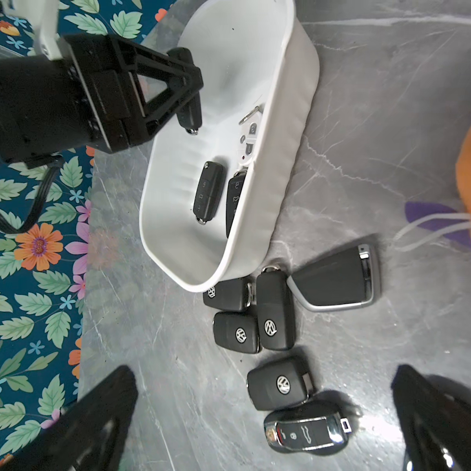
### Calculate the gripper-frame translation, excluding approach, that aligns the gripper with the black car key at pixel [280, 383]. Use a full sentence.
Lining the jaws up with the black car key at pixel [280, 383] requires a translation of 2.0cm to the right and 11.4cm down.

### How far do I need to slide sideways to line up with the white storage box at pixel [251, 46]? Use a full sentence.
The lateral move that lines the hand up with the white storage box is 0.6cm to the left.

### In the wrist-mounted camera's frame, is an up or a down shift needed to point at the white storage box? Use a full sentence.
For pointing at the white storage box, the required shift in the wrist image is up.

